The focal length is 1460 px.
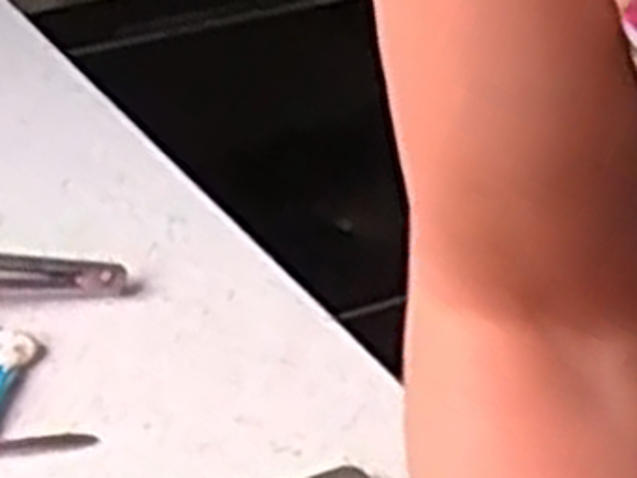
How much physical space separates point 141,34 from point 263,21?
166mm

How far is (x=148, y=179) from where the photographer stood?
35.64 inches

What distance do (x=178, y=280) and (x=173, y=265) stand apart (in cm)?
1.9

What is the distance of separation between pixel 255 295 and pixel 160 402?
96 mm

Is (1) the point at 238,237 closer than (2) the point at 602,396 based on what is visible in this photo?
No

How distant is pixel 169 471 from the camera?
0.647m

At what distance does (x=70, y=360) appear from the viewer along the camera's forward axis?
28.67 inches

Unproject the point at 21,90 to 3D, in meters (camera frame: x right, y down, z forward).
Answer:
(-0.210, -0.105, 1.019)

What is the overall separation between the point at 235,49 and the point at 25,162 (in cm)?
62.2

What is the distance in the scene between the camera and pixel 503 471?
406 millimetres

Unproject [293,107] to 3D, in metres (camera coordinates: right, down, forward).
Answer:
(-0.027, -0.139, 1.552)

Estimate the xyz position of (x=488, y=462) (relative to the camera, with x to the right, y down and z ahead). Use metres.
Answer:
(0.046, 0.061, 0.407)

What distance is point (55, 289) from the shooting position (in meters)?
0.781

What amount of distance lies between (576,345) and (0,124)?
25.48 inches

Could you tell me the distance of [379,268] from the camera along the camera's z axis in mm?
1538

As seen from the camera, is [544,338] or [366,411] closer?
[544,338]

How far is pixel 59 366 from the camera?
72.3cm

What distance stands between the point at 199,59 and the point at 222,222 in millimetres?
681

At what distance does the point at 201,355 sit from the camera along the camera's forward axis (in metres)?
0.722

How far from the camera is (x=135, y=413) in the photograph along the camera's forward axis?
68.4cm

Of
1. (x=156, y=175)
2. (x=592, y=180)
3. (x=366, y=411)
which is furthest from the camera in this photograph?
(x=156, y=175)

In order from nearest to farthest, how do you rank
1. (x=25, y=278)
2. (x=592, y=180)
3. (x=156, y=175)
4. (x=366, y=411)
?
1. (x=592, y=180)
2. (x=366, y=411)
3. (x=25, y=278)
4. (x=156, y=175)

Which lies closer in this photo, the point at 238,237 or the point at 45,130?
the point at 238,237
